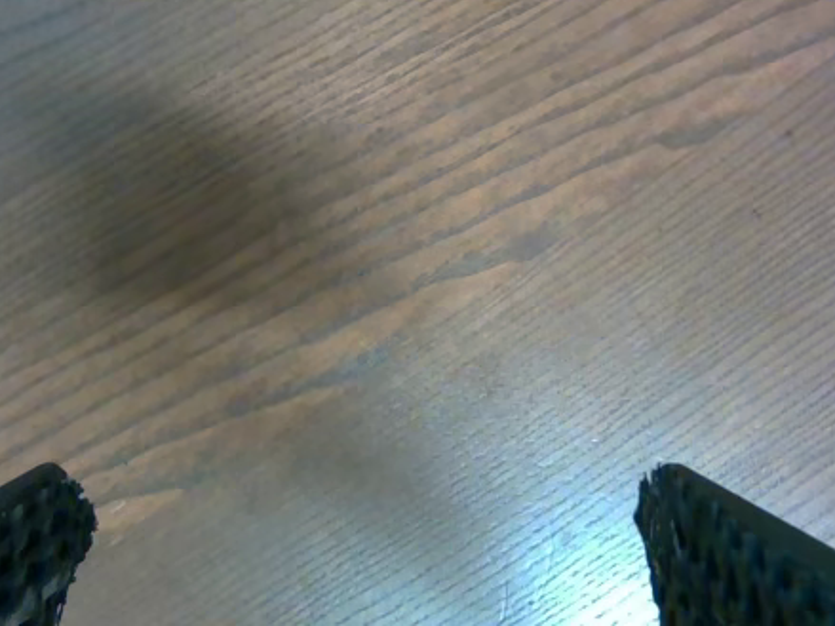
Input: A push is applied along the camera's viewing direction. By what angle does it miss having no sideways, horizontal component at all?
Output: 8°
